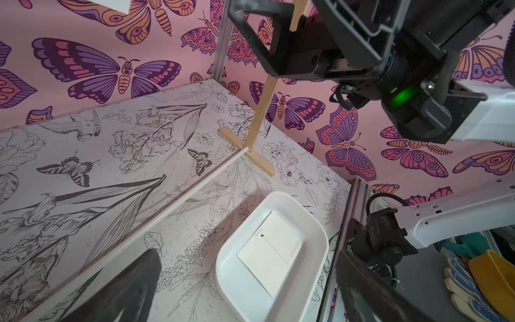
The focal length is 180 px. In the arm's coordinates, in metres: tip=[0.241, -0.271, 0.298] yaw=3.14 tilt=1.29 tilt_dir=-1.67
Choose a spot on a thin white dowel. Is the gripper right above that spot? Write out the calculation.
Thin white dowel: pixel (52, 301)
Spot straight below the gripper: below the image
Offset right in the image ≈ -0.197 m
Offset up in the image ≈ 0.019 m
Image right, in the arm's axes = (cos(yaw), sin(yaw)) = (cos(3.14), sin(3.14)) = (-1.000, 0.002)
Image up, in the arm's axes = (-sin(yaw), cos(yaw)) = (-0.002, -1.000)
Move = offset right * image right + offset up * image up = -0.197 * (-1.000, 0.002) + 0.019 * (-0.002, -1.000) = (0.197, -0.019) m
Goal = tip + move = (0.241, -0.271) + (0.197, -0.019) = (0.438, -0.290) m
Distance to move = sqrt(0.197^2 + (-0.019)^2) = 0.198 m
Lined up (within 0.02 m)? 0.198 >= 0.02, so no
